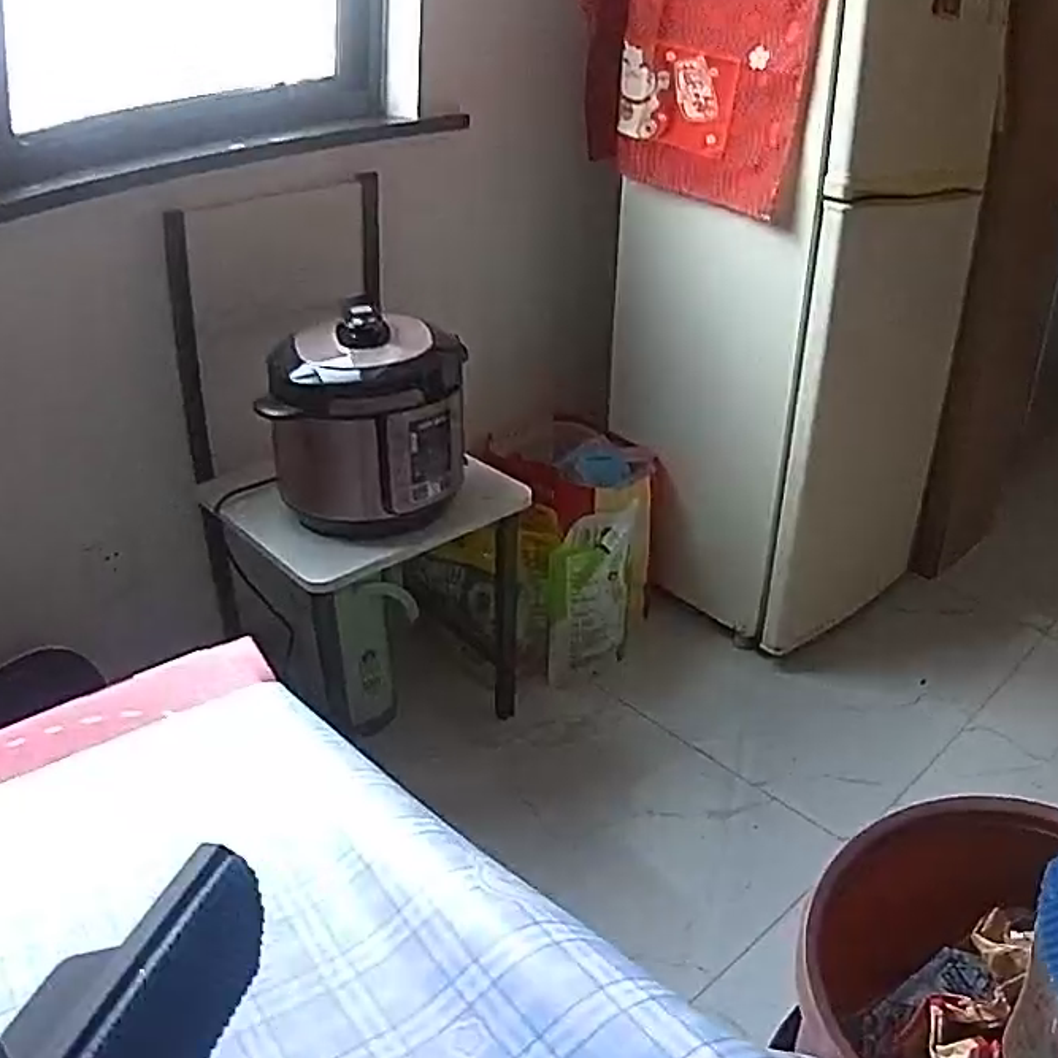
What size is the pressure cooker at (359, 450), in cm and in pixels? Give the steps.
Real size: about 32.3 cm
Edges: (358, 537), (362, 297)
Size in the image = sqrt((362 - 358)^2 + (537 - 297)^2) = 240 px
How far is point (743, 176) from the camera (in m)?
1.430
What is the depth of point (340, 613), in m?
1.419
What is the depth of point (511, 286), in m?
1.732
